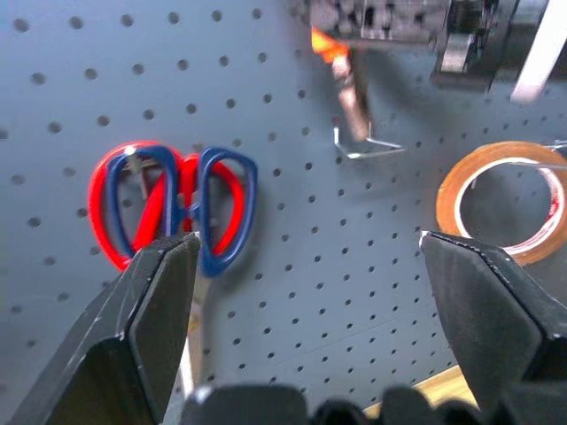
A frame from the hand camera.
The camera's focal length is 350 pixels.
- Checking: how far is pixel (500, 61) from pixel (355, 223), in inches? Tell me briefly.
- Looks like 6.3 inches.
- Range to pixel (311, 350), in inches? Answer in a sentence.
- The depth is 12.3 inches.
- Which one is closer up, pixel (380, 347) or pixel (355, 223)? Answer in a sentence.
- Pixel (355, 223) sits closer.
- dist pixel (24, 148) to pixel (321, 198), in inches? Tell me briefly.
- Around 7.6 inches.
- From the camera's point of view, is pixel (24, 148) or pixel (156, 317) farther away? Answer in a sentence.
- Pixel (24, 148) is farther.
